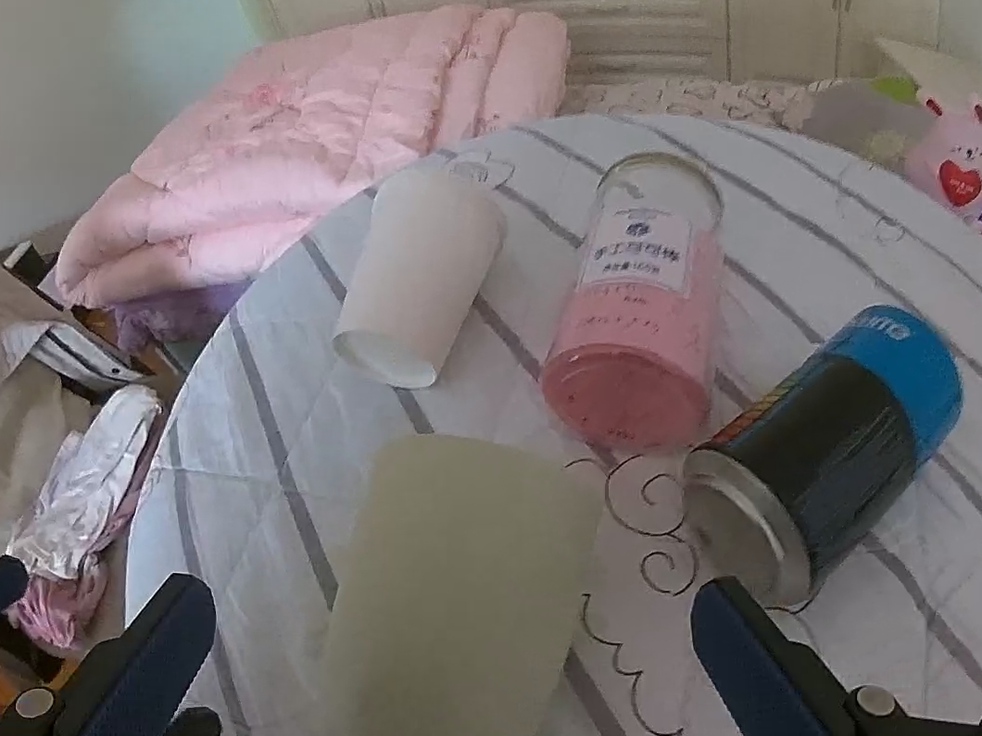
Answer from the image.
the white cup at (432, 246) - width (cm) ... 6
farther item, the pink jar vs the white cup at (432, 246) ... white cup
point-to-point distance the pink jar at (627, 372)–the white cup at (432, 246) (cm) ... 11
camera range to the can at (797, 480) (cm) ... 14
